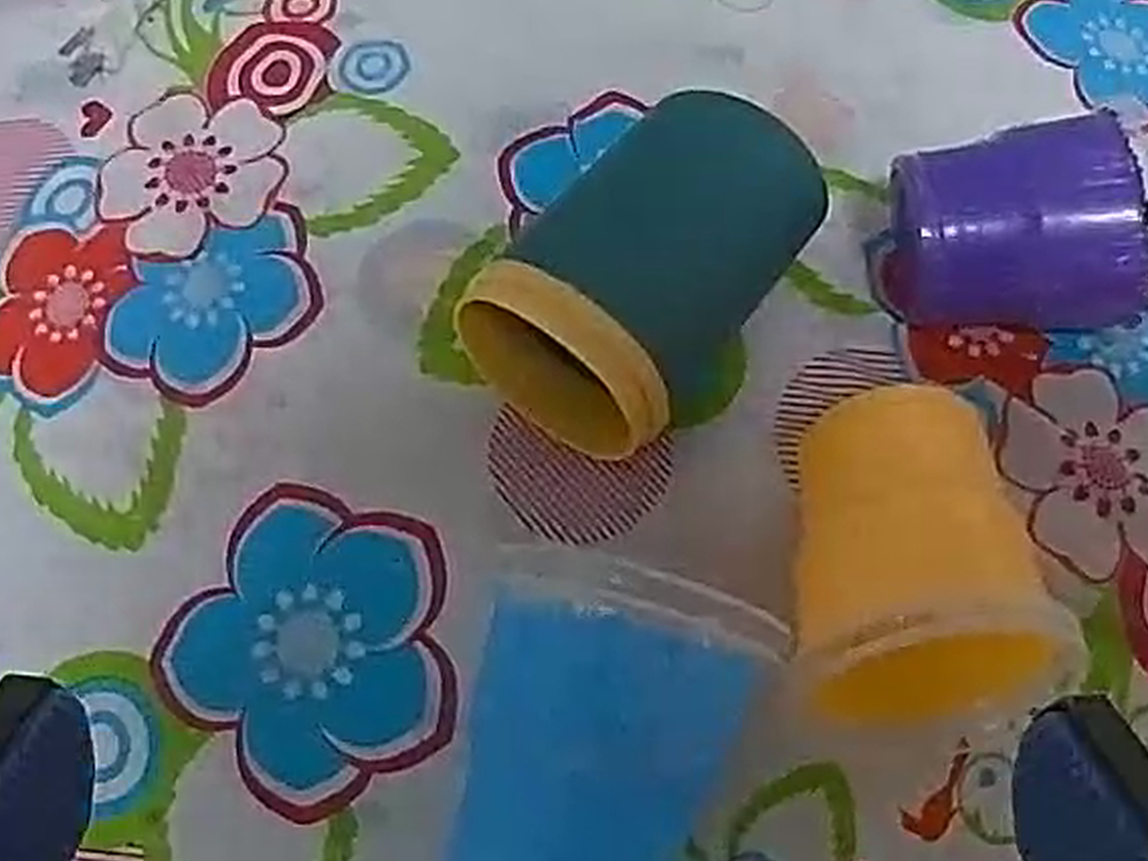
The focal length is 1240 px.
(1) When the orange cup at (918, 566) is dragged toward the photo's centre, which side of it trails, right or left?
(a) right (b) left
Solution: a
(2) Sweeping a ruler's edge top-to-bottom across the picture, which object does it meet first, the blue cup at (599, 752) or the orange cup at (918, 566)?
(a) the blue cup (b) the orange cup
Solution: b
(3) Taking image rows numbered from the bottom, is the row of the orange cup at (918, 566) minus the row of the blue cup at (599, 752) positive or negative?
(a) negative (b) positive
Solution: b
(4) Swinging the camera right or left: which one points it more away from the purple cup at (1023, 217)?
(a) right (b) left
Solution: b
(5) Relative to the purple cup at (1023, 217), is steering to the right a move away from or toward it?
(a) toward (b) away from
Solution: a
(6) Would a block dropped immediately to the image-left of the dark teal cup at (645, 273) crowd the space between the dark teal cup at (645, 273) and the orange cup at (918, 566)?
(a) no (b) yes
Solution: a
